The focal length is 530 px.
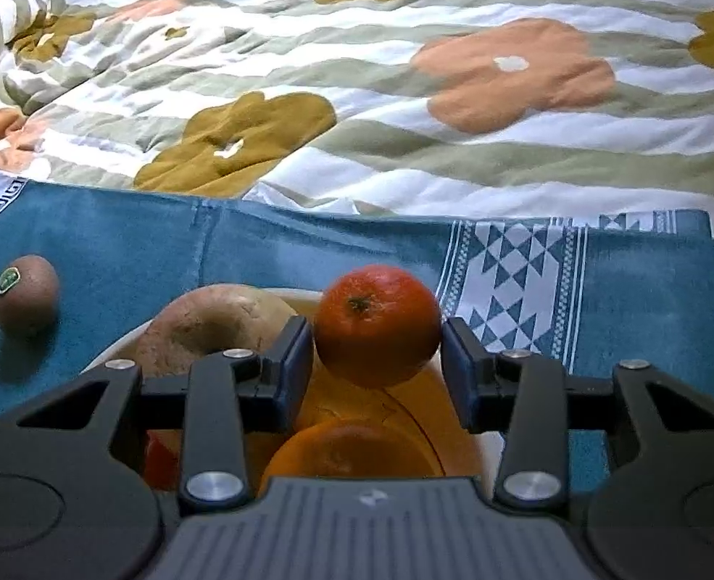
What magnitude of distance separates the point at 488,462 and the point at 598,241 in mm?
142

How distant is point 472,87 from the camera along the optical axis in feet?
2.20

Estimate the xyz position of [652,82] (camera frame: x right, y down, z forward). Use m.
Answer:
(0.393, -0.261, 0.599)

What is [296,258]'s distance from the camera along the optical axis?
0.976 feet

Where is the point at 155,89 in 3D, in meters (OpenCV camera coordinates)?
(-0.380, -0.361, 0.908)

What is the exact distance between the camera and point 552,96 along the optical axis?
62.9 cm

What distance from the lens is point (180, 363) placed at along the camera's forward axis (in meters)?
0.18

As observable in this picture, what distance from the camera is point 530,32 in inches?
28.25

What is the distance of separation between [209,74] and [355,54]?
0.29 m

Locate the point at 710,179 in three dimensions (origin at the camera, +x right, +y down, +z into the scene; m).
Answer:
(0.373, -0.102, 0.473)

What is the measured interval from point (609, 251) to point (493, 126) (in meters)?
0.43

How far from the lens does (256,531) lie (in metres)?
0.06

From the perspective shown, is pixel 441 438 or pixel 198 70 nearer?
pixel 441 438

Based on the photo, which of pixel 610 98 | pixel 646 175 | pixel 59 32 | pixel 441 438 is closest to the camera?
pixel 441 438

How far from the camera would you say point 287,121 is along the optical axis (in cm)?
71.7

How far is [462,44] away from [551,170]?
0.977 ft

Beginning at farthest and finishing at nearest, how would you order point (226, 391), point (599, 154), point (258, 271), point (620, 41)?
point (620, 41)
point (599, 154)
point (258, 271)
point (226, 391)

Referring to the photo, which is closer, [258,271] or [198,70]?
[258,271]

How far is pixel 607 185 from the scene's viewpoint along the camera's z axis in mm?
521

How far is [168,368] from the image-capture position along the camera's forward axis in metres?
0.18

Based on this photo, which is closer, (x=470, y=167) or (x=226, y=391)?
(x=226, y=391)

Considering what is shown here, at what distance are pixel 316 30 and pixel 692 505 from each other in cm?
96.7

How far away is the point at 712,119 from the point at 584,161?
0.593ft
